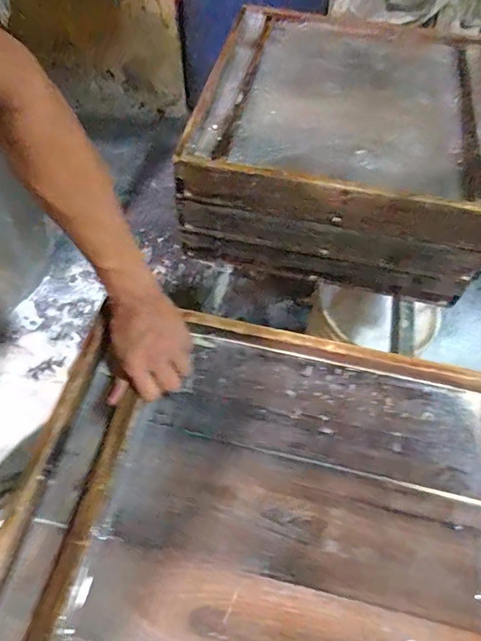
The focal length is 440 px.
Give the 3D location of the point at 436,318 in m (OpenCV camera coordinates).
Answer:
(0.483, -0.008, 1.084)

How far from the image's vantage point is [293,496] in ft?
1.503

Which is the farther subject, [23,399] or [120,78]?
[120,78]

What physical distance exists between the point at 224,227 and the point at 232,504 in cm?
49.7

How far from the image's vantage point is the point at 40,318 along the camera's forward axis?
1403 millimetres

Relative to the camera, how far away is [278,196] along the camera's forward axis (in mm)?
704

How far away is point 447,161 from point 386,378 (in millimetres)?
438

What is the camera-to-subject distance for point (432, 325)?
1.102 metres

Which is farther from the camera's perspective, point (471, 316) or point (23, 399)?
point (471, 316)

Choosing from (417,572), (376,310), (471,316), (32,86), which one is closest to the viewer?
(32,86)

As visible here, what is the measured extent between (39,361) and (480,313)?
144.4 cm

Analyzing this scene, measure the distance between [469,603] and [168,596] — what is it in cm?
27.3

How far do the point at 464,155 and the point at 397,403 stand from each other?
0.476m

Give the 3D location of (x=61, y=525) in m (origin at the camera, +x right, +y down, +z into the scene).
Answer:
(-0.174, 0.199, 0.436)

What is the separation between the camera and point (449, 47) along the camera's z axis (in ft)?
2.731

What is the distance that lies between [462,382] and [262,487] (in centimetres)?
25.7

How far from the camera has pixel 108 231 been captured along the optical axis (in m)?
0.428

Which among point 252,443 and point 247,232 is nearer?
point 252,443

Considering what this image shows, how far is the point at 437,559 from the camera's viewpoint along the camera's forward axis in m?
0.432

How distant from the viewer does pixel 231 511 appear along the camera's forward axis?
1.478ft

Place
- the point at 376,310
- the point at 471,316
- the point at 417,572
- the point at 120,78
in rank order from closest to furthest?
1. the point at 417,572
2. the point at 376,310
3. the point at 471,316
4. the point at 120,78

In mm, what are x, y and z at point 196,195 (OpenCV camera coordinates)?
(-76, -216, 747)

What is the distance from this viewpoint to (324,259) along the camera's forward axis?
81.7cm
